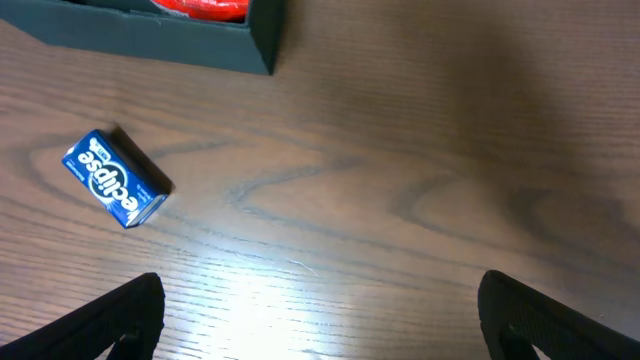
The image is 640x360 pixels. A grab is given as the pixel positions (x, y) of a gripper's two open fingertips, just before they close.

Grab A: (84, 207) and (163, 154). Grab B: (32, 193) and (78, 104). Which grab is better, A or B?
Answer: A

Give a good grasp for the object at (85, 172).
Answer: [[97, 203], [147, 153]]

